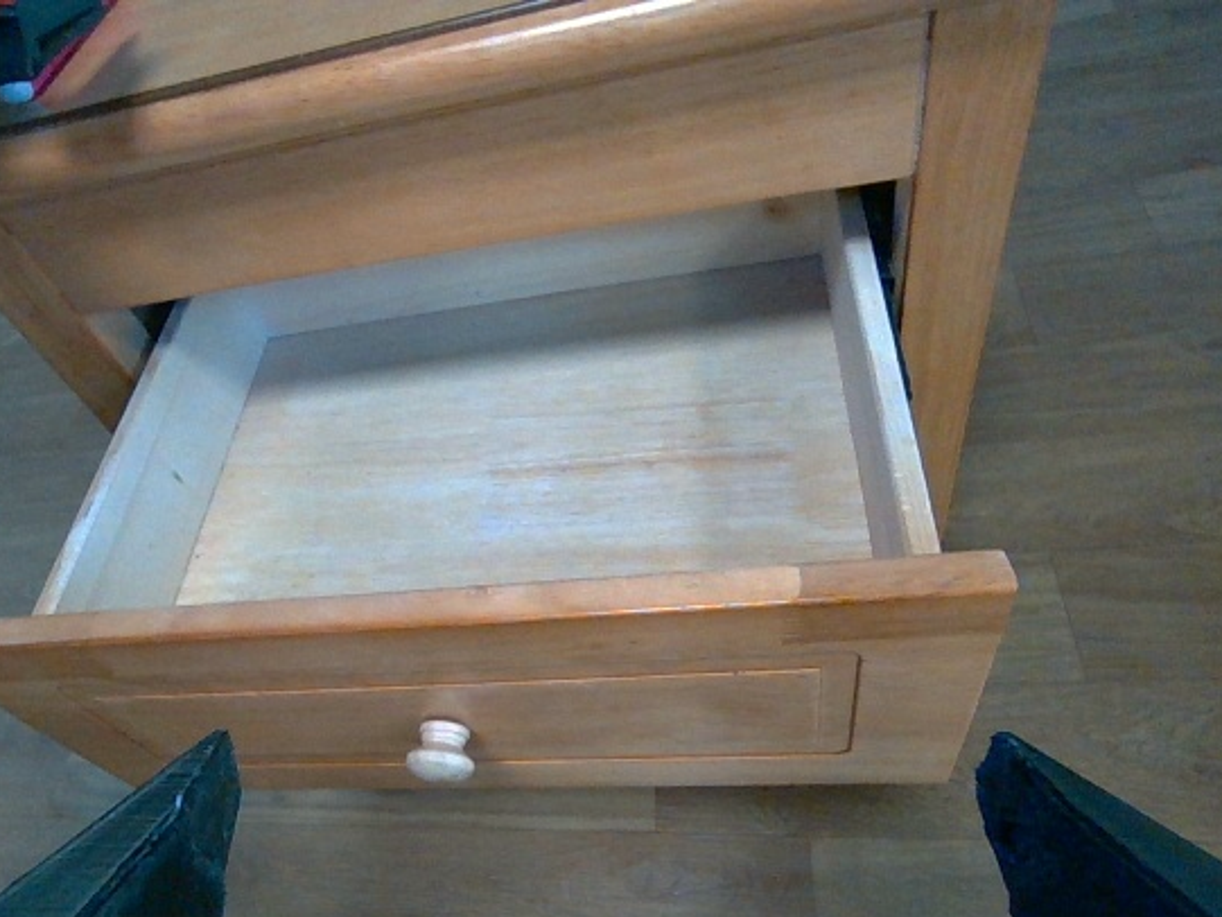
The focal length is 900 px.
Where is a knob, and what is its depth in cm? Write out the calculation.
Position in the image: (443, 753)
Edges: (441, 721), (441, 782)
Apparent size = 782 - 721 = 61 px
Physical size ≈ 2.2 cm
Distance from the camera = focal length · physical size / apparent size = 900 · 2.2 / 61 = 32.5 cm
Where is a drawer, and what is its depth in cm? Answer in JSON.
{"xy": [473, 613], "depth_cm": 27.5}
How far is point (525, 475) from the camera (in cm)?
44.5
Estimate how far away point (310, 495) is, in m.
0.475
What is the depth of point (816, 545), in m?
0.381
